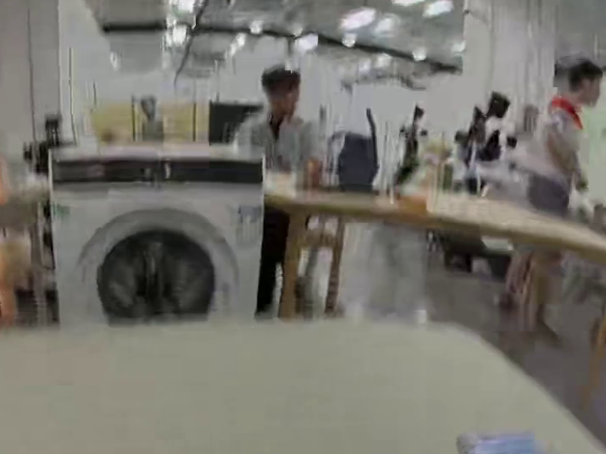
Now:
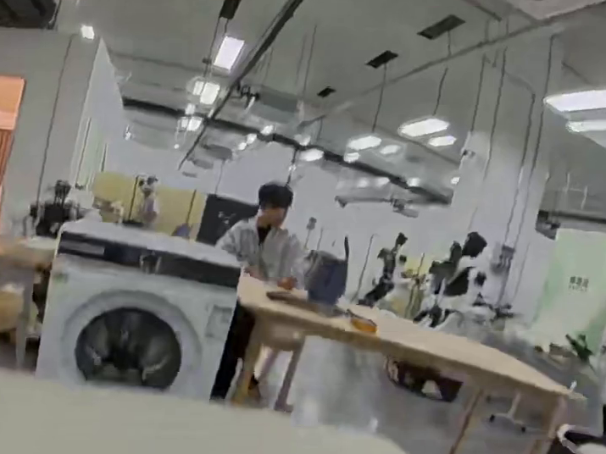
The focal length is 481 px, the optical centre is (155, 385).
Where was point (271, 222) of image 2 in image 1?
[282, 112]
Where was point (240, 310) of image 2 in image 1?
[270, 209]
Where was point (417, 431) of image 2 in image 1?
[472, 316]
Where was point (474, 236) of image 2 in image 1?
[495, 97]
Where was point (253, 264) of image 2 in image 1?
[272, 160]
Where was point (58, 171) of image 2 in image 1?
[48, 110]
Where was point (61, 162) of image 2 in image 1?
[50, 102]
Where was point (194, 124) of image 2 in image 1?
[179, 36]
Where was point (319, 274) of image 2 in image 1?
[348, 153]
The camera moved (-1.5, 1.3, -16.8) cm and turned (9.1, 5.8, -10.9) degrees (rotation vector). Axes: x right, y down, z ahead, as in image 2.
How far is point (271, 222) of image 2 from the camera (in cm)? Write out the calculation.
Match in image 1: (282, 112)
Lens distortion: too large to triangulate
Depth ≈ 270.0 cm
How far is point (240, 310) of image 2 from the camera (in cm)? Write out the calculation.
Match in image 1: (270, 209)
Lens distortion: too large to triangulate
Depth ≈ 166.8 cm
